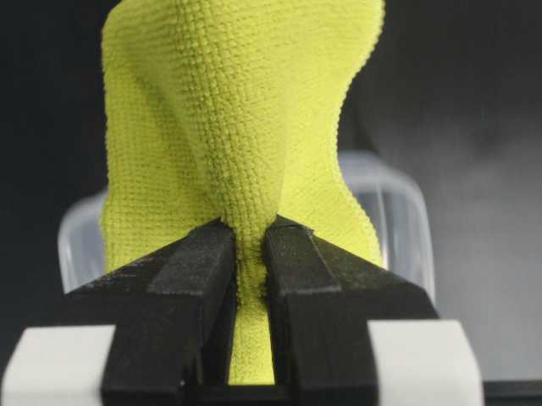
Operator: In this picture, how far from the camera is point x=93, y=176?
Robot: 343 mm.
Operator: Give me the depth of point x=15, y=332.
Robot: 381 mm.
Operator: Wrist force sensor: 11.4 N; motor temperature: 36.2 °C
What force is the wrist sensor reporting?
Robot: 11.4 N
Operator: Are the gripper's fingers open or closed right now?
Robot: Nearly closed, pinching the cloth
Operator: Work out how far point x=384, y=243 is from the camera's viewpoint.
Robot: 362 mm.
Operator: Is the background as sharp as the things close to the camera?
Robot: No, the background is noticeably blurrier than what's up close.
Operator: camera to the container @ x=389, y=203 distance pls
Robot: 353 mm.
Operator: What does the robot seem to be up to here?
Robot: Picking up or moving a yellow cloth
